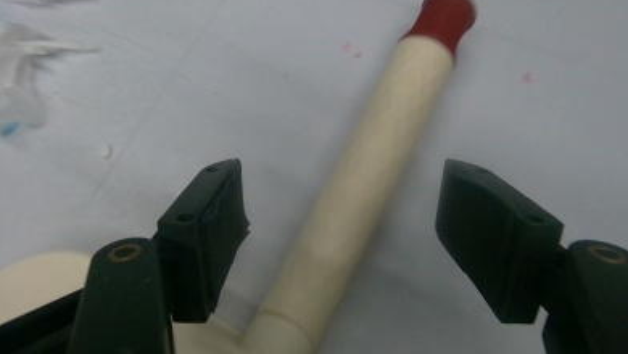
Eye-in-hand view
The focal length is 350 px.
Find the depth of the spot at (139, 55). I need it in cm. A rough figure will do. 15 cm
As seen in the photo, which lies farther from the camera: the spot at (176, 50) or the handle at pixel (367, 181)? the spot at (176, 50)
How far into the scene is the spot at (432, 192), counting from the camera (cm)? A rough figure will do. 13 cm
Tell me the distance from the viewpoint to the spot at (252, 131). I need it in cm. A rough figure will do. 14 cm
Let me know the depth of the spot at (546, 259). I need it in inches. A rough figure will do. 3 in
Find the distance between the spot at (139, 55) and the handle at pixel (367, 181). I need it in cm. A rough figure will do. 11 cm
